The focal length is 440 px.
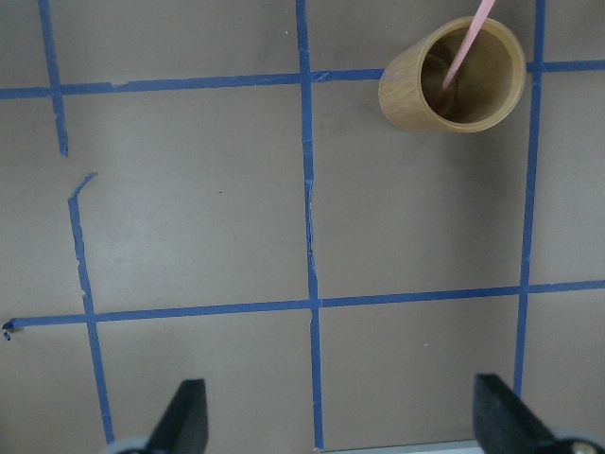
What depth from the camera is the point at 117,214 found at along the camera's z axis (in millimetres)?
457

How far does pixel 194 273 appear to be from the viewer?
0.474 meters

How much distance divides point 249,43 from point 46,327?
0.375 m

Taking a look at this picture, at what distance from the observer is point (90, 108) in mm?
434

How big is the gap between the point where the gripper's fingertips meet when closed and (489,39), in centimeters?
28.4

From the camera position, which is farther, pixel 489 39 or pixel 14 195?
pixel 14 195

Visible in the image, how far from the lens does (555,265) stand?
49.2 cm

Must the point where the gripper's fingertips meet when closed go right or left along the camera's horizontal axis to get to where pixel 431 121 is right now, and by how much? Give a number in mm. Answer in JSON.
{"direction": "right", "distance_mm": 85}

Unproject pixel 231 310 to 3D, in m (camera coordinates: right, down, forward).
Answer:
(-0.085, 0.096, 0.485)

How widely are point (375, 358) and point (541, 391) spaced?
209 mm

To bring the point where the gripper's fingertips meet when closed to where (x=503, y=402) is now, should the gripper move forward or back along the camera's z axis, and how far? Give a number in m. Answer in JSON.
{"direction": "back", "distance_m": 0.034}

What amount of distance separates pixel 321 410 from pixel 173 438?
44.3 cm

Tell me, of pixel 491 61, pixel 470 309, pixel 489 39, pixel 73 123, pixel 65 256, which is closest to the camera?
pixel 489 39

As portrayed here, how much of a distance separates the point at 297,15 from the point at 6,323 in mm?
450

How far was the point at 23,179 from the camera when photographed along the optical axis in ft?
1.463

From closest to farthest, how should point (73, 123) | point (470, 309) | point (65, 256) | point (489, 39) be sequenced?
point (489, 39) < point (73, 123) < point (65, 256) < point (470, 309)

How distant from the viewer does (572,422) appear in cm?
53.6

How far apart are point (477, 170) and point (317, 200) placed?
0.174m

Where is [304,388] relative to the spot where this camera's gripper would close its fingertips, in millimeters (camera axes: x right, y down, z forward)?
(-15, 131, 349)

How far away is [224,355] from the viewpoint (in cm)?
49.6

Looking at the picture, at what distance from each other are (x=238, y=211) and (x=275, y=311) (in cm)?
12.0

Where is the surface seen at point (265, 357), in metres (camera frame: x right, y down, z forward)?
(-0.049, 0.152, 0.499)

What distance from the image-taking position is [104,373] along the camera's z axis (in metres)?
0.494

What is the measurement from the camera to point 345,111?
17.53 inches

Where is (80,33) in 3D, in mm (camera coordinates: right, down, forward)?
(-219, -184, 419)

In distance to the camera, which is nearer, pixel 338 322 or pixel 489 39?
pixel 489 39

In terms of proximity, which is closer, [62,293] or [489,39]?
[489,39]
